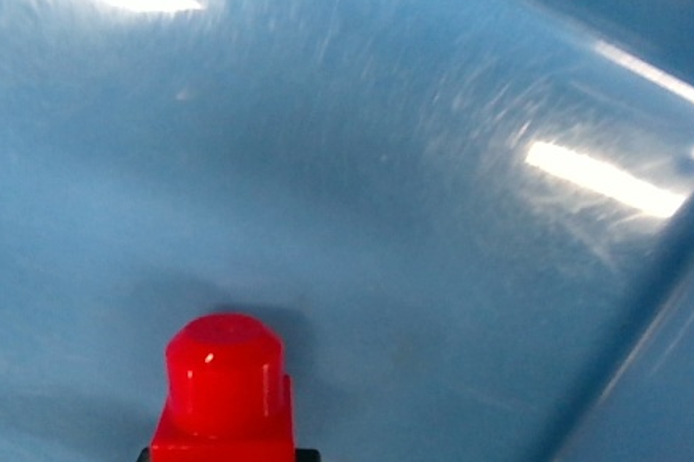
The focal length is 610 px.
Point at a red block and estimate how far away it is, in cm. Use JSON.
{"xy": [221, 451], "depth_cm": 12.7}
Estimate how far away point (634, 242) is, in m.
0.15
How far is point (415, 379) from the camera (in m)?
0.17
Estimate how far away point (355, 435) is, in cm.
17.2
